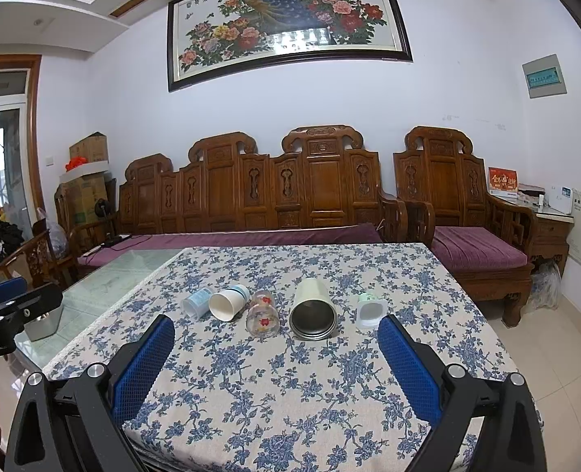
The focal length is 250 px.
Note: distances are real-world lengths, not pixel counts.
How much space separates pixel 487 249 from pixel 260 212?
136.7 cm

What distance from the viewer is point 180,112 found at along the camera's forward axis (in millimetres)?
1654

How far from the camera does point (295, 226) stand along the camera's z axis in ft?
5.283

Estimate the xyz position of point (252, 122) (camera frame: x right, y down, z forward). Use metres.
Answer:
(-0.254, -0.789, 1.601)

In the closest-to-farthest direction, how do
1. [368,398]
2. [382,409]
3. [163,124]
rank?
[382,409]
[368,398]
[163,124]

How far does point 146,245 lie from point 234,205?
68.3 cm

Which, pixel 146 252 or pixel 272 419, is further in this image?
pixel 146 252

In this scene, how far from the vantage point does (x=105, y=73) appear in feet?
5.310

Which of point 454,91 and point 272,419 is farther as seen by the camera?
point 454,91

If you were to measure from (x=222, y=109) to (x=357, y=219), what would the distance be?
121.6 cm

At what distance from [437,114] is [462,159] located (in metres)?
0.341

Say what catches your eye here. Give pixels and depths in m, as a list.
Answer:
- tumbler [312, 310]: 0.464 m
- chair [461, 218]: 1.385 m

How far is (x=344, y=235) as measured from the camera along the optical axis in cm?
140.7

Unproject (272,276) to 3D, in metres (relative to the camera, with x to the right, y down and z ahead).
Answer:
(-0.054, 0.121, 0.740)

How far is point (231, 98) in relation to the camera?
1.572 m

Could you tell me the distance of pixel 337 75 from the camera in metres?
1.412

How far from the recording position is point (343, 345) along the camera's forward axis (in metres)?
0.436

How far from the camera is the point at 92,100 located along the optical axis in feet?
5.656
